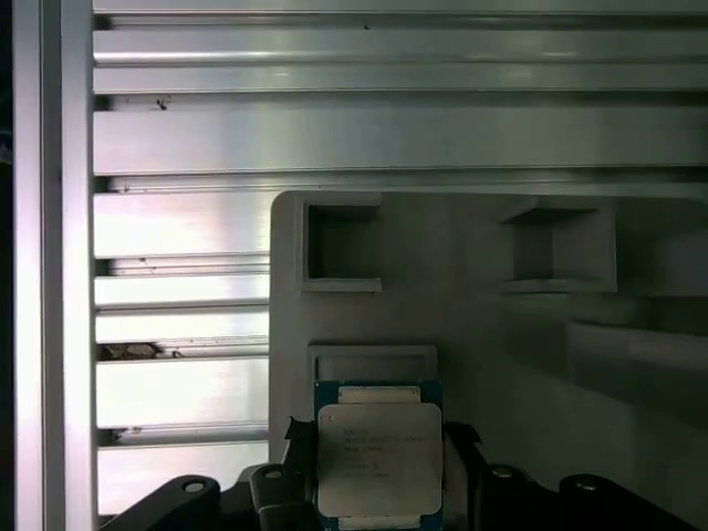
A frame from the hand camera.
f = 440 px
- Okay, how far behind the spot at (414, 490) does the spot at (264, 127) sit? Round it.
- 0.07 m.
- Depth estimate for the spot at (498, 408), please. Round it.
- 0.21 m.
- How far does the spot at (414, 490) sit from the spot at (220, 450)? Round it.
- 0.10 m.
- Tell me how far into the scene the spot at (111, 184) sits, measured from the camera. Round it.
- 0.21 m.
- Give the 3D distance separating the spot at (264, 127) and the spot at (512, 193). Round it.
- 0.13 m.
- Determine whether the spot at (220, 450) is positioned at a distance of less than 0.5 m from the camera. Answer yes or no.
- Yes.
